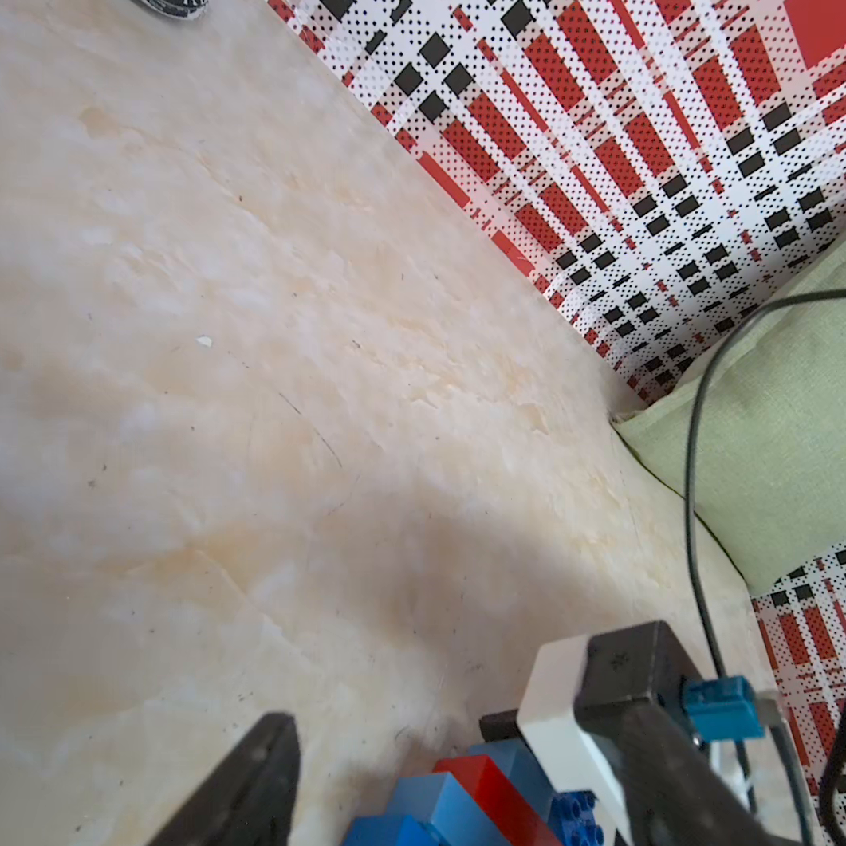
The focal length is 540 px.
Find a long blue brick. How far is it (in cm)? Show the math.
Location: (511, 755)
Opposite edges: (491, 742), (552, 798)
Size in pixels = sqrt((552 - 491)**2 + (798 - 742)**2) = 83 px
Actual size ~ 3.9 cm
Depth = focal length * actual size / size in pixels = 540 * 3.9 / 83 = 25.4 cm
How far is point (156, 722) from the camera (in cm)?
17.8
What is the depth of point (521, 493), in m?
0.411
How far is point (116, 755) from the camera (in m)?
0.167
